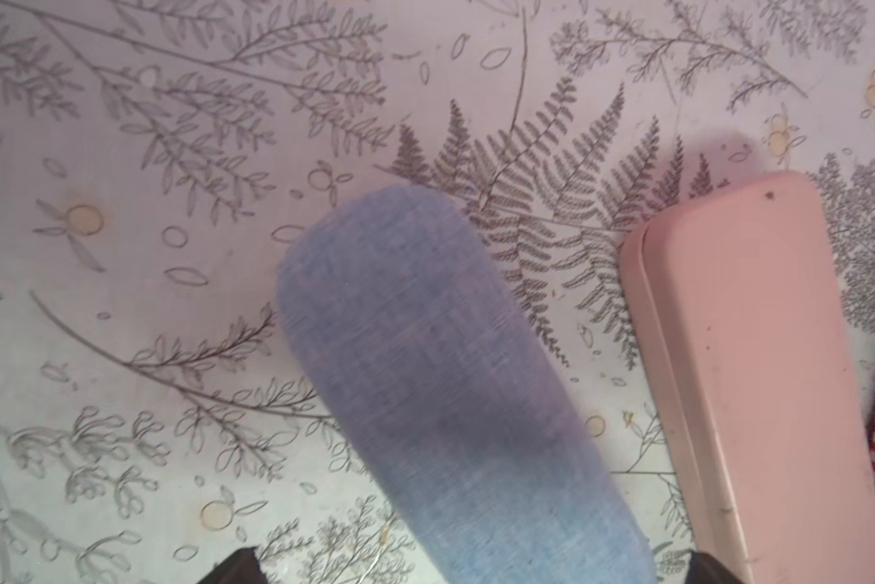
Wrist image vertical direction from the tool axis for the pink case at (727, 270) ... Up
the pink case at (727, 270) observed depth ... 0.142m
